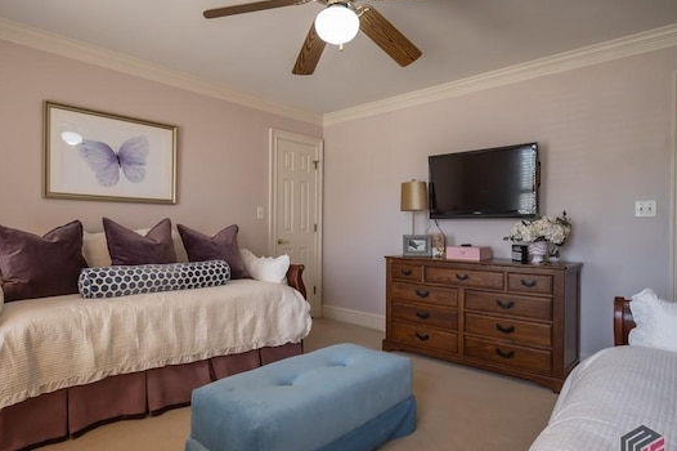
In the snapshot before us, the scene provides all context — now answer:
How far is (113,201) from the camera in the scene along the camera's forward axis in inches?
120

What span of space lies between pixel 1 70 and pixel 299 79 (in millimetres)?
2153

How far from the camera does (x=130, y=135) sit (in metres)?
3.14

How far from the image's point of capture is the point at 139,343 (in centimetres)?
217

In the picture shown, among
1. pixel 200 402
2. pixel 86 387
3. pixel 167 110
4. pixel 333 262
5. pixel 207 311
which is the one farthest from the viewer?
pixel 333 262

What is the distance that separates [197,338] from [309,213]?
2.43m

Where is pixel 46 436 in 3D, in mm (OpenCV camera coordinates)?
(-1440, 1039, 1866)

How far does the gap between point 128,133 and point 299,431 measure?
2730 millimetres

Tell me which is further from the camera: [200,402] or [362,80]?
[362,80]

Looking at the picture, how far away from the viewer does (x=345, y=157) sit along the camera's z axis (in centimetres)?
459

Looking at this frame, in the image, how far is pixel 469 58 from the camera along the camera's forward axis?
10.5 feet

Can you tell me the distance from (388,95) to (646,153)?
217 cm

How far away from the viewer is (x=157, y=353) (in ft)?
7.34

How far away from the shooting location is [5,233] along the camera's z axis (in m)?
2.23

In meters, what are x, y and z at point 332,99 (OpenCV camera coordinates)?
(-0.07, -1.30, 4.16)

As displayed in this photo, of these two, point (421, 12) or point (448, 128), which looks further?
point (448, 128)

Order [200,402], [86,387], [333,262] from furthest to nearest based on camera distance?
[333,262]
[86,387]
[200,402]

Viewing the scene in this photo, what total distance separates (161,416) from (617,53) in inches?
153

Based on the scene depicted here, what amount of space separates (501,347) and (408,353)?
0.80 metres

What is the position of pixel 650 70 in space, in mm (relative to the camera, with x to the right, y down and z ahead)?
(2135, -1065, 2893)

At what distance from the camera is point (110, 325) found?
2081 millimetres

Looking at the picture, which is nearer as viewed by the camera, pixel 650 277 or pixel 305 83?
pixel 650 277

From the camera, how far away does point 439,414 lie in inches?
91.4
